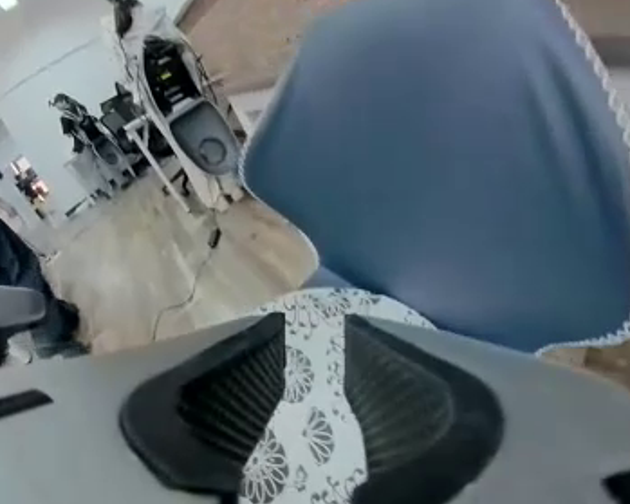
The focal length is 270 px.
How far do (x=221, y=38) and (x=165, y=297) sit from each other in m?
1.99

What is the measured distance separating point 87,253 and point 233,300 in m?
2.00

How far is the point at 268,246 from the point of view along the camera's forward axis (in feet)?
4.29

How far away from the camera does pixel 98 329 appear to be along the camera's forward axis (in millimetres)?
1319

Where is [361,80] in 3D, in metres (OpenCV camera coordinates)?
(0.048, -0.166, 0.230)

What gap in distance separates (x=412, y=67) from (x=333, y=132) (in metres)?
0.12

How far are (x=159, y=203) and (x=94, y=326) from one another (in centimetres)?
126.2

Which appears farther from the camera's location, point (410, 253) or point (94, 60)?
point (94, 60)

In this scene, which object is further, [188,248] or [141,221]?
[141,221]

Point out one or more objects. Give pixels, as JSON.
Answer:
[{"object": "patterned fabric", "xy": [300, 450]}]

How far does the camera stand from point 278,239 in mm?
1315

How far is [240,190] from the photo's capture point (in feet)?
5.70

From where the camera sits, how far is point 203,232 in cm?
162.5

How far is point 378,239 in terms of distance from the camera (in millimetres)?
342

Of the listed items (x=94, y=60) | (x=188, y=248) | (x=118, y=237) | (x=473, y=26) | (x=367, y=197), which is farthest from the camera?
(x=94, y=60)

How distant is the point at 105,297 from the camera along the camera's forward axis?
1.52 meters

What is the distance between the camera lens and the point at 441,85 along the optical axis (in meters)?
0.18

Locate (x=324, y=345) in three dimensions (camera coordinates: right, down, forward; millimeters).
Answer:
(12, 131, 386)
